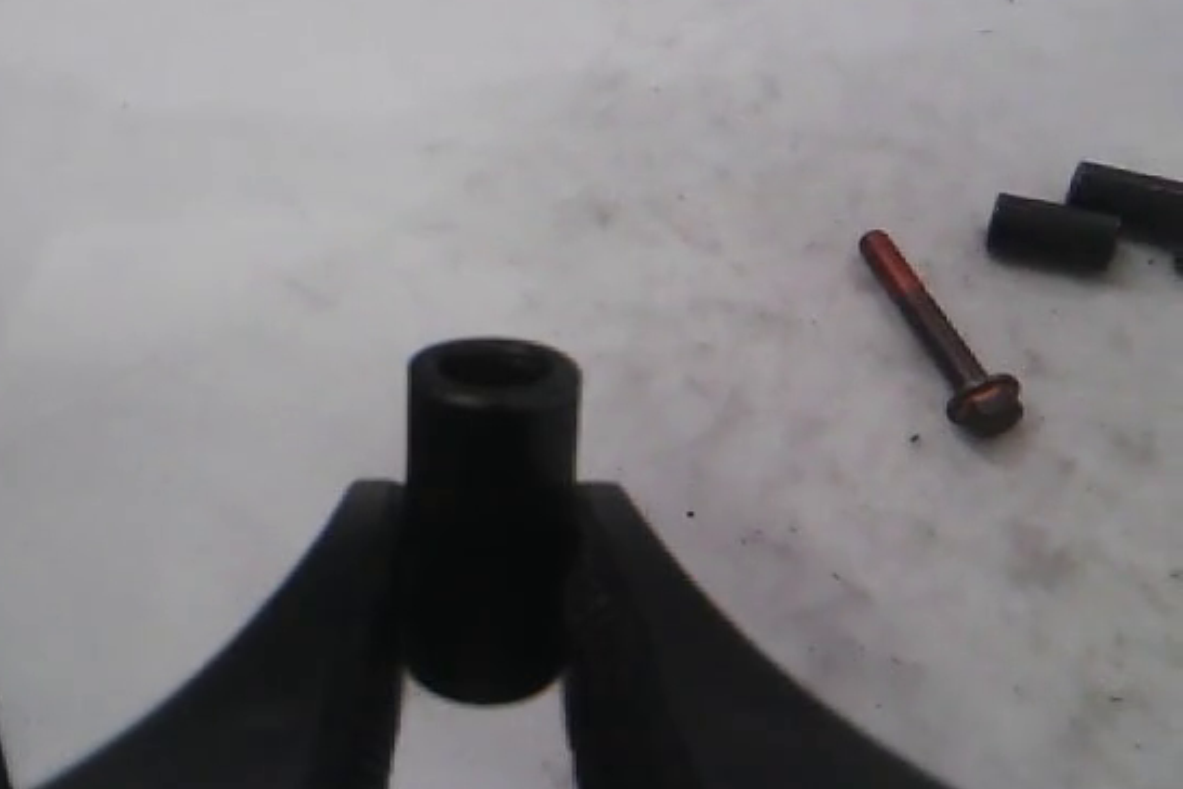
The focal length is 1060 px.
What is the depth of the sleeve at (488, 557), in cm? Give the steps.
True span ≈ 3.8 cm
Opposite edges: (484, 705), (496, 339)
Span in the image = √((496 - 484)² + (705 - 339)²) = 366 px
Depth = focal length × true span / span in the image = 1060 × 3.8 / 366 = 11.0 cm
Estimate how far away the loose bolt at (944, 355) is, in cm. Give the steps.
True span ≈ 6.7 cm
Opposite edges: (867, 267), (1009, 428)
Span in the image = √((1009 - 867)² + (428 - 267)²) = 215 px
Depth = focal length × true span / span in the image = 1060 × 6.7 / 215 = 33.0 cm
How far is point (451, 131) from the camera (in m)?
0.407
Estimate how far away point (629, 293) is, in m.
0.348
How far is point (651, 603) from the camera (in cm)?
8.9
